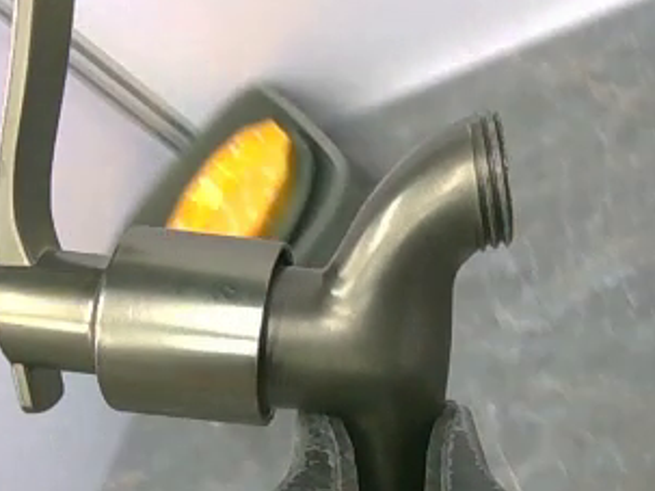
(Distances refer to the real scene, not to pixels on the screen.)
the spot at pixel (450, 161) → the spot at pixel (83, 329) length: 59 millimetres
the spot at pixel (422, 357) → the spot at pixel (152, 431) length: 688 millimetres
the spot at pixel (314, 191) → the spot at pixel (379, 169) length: 67 millimetres
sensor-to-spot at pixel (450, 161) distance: 119 millimetres
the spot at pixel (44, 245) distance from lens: 137 millimetres
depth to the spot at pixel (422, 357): 124 millimetres
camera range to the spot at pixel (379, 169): 746 millimetres
